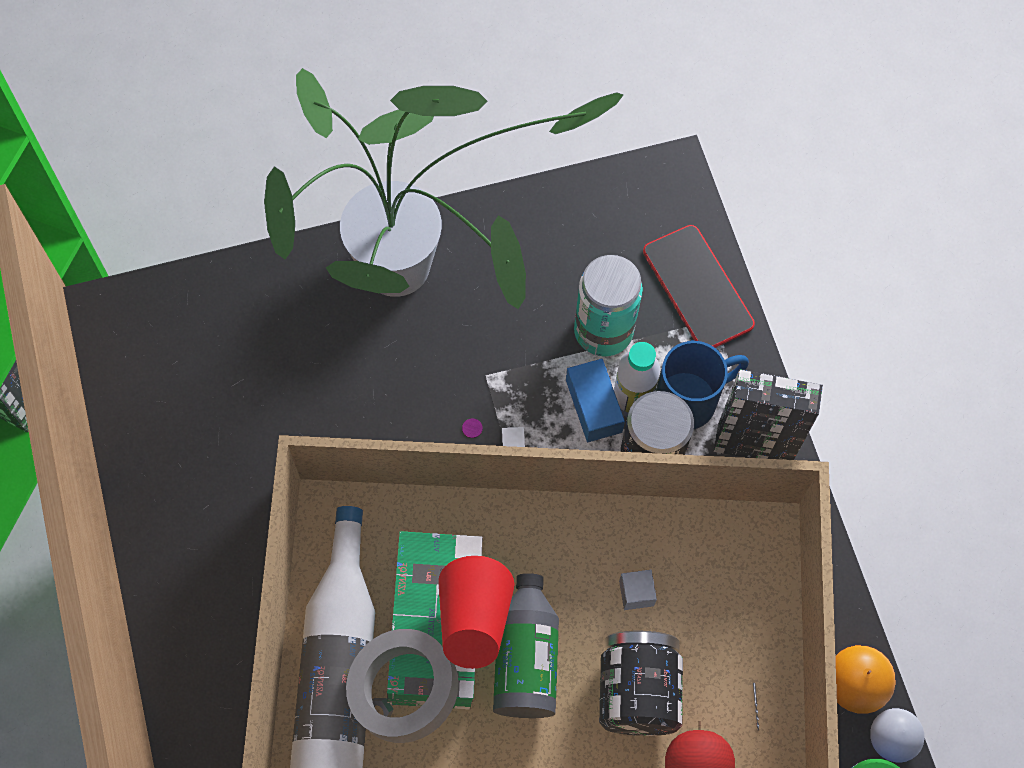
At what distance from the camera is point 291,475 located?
1699 mm

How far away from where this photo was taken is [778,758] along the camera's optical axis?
165.7 centimetres

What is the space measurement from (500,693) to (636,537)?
0.25m

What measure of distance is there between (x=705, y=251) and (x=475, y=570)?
54.0 cm

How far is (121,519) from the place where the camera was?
5.751 ft

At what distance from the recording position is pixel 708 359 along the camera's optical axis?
1.77 meters

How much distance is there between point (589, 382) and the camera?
5.840 ft

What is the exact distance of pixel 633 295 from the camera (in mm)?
1713

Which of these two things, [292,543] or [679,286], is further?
[679,286]

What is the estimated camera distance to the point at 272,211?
148.8 centimetres

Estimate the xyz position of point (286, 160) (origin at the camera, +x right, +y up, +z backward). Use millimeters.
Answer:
(-430, 426, -2911)

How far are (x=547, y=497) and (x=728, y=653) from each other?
0.27 metres

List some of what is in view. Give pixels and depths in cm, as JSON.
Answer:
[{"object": "bottle", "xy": [527, 654], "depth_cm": 162.9}, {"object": "cube", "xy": [637, 589], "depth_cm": 169.1}]

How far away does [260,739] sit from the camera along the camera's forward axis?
157.2 centimetres

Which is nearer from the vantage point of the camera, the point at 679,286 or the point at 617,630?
the point at 617,630

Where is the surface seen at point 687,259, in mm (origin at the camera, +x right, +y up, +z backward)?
(216, 153, -1877)

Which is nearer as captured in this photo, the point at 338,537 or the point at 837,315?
the point at 338,537

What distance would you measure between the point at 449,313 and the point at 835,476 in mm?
1079
